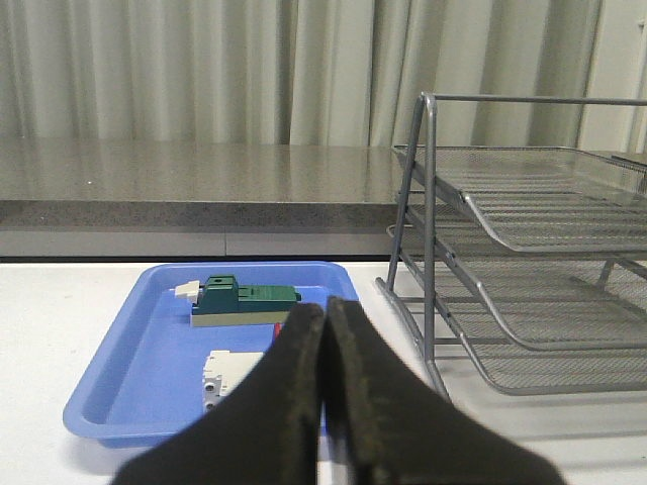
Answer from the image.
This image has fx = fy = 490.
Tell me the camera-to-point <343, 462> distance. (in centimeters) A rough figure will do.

8

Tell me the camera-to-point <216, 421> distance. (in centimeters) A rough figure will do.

7

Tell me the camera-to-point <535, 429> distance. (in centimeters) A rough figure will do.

43

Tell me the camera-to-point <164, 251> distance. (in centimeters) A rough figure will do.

74

